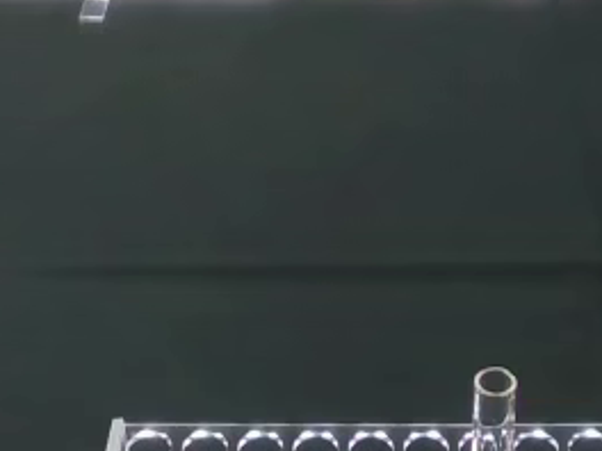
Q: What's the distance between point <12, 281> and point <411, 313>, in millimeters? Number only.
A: 227
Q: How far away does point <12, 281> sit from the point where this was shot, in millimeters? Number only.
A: 809
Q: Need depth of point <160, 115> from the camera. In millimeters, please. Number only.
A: 951
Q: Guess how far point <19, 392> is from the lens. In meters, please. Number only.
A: 0.733
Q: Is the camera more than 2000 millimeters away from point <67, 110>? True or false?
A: false
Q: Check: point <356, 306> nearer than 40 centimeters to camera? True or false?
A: false
